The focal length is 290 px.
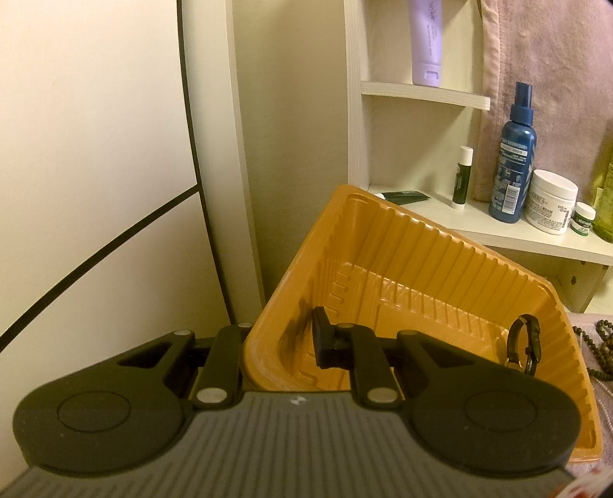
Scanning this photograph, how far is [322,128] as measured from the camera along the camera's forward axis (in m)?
0.342

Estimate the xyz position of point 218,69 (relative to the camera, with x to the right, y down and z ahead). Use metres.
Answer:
(-0.103, -0.213, 0.288)

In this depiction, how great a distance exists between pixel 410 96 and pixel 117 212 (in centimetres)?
29.1

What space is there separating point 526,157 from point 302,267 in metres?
0.260

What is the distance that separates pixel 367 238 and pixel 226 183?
0.691 ft

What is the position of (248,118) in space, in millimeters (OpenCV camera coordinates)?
(-75, -171, 350)

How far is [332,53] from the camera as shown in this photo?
0.935 ft

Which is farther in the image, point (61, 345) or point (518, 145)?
point (518, 145)

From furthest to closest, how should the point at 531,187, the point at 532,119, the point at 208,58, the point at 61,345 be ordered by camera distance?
the point at 208,58
the point at 531,187
the point at 532,119
the point at 61,345

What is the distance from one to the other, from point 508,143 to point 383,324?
22.1cm

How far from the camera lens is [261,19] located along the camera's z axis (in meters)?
0.272

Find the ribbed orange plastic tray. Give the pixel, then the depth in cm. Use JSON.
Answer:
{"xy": [403, 267], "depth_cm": 25.7}

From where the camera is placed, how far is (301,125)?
34.6 centimetres

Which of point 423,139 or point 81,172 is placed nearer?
point 81,172

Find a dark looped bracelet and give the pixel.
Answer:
[525, 344]

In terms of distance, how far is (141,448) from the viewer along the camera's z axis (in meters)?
0.039

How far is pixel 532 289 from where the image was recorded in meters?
0.236

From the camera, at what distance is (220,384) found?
0.064 m

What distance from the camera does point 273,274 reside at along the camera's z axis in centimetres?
49.3
